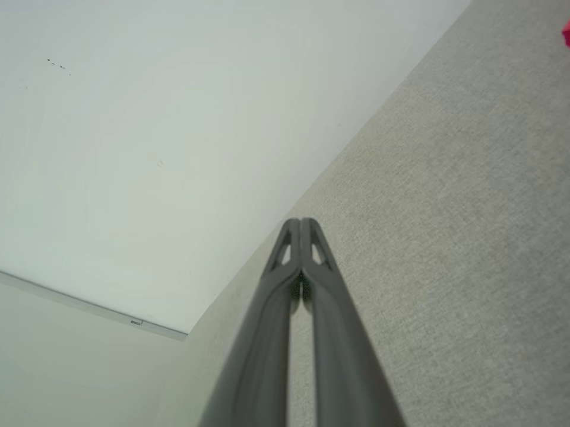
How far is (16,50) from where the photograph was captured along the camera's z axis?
54.7 cm

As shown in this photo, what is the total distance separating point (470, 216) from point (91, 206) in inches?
33.64

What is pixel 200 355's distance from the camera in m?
0.52

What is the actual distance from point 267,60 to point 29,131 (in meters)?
0.56

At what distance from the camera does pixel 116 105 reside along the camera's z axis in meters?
0.61

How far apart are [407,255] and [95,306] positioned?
1.14 metres

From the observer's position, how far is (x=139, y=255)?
0.86 m

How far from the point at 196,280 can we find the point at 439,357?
859 millimetres

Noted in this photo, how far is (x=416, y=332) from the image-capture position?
178 millimetres

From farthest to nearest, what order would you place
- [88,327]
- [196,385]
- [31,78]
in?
1. [88,327]
2. [31,78]
3. [196,385]

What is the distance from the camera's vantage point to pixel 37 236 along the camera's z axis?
0.83 m

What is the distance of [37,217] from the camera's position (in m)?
0.79

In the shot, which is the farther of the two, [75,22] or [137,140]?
[137,140]

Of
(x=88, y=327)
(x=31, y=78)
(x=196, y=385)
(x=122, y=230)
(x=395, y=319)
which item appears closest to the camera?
(x=395, y=319)

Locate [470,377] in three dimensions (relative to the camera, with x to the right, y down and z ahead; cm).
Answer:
(9.5, 8.5, 14.2)

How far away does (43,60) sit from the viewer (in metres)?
0.56

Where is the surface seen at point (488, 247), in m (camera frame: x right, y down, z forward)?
(0.119, 0.020, 0.163)

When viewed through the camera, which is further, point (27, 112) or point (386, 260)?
point (27, 112)

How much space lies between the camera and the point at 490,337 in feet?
0.47

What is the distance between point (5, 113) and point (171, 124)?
36.7cm

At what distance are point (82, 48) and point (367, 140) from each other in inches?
22.35

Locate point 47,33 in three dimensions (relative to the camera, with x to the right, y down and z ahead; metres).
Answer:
(-0.445, -0.337, 0.530)

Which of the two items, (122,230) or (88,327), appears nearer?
(122,230)
